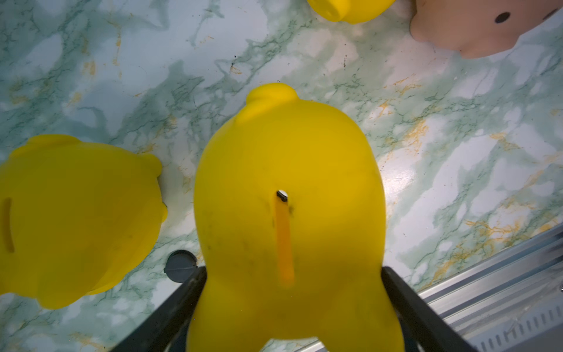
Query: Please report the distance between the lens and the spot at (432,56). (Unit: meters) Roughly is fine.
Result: 0.22 meters
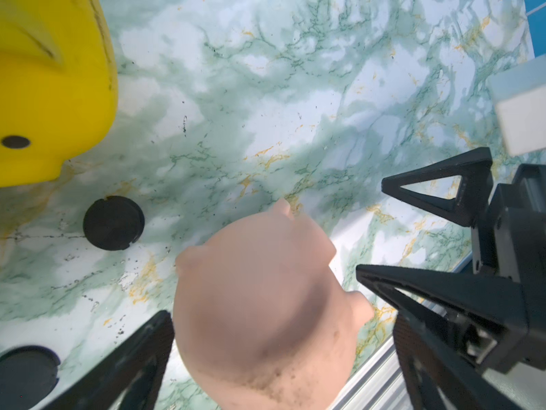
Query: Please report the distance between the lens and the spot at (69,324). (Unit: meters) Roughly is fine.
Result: 0.16 meters
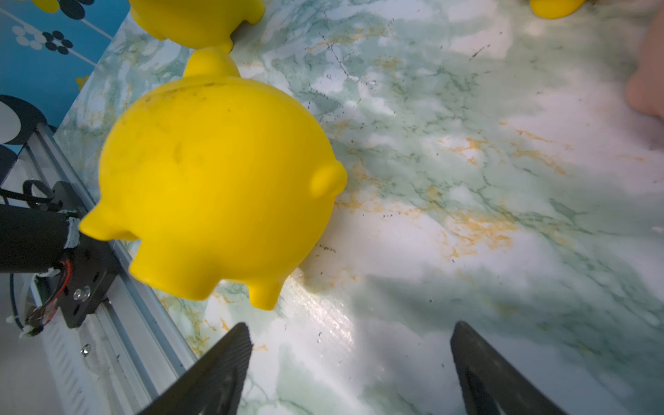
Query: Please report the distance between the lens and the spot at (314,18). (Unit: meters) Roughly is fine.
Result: 0.22 meters
